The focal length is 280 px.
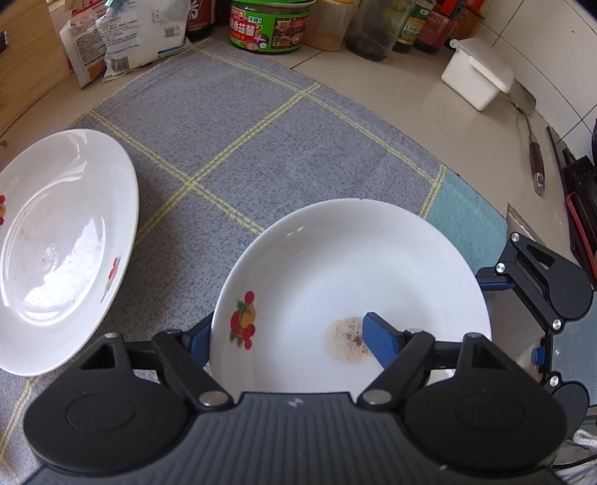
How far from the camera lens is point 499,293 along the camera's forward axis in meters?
0.206

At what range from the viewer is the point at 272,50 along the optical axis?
0.869 feet

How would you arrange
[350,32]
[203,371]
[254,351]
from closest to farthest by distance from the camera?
[203,371], [254,351], [350,32]

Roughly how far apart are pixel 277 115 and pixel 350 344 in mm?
197

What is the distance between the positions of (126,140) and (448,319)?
0.284 meters

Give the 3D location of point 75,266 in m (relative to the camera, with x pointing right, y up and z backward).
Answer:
(-0.149, -0.010, -0.145)

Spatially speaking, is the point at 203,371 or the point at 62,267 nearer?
the point at 203,371

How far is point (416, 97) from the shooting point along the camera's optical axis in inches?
11.59

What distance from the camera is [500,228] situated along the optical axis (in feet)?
0.782

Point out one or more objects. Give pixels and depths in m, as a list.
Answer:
- brown stain (349, 340): 0.157 m
- white box (473, 78): 0.292 m

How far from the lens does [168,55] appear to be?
24.1 centimetres

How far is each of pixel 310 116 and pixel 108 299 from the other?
0.219 m

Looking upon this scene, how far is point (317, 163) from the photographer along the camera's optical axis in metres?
0.215

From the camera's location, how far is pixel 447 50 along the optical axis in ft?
1.380

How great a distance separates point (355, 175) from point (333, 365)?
0.147 meters

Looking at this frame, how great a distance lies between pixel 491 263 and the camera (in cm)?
21.8

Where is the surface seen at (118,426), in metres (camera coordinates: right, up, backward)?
(-0.039, -0.039, -0.043)

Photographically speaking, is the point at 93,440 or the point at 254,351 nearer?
the point at 93,440
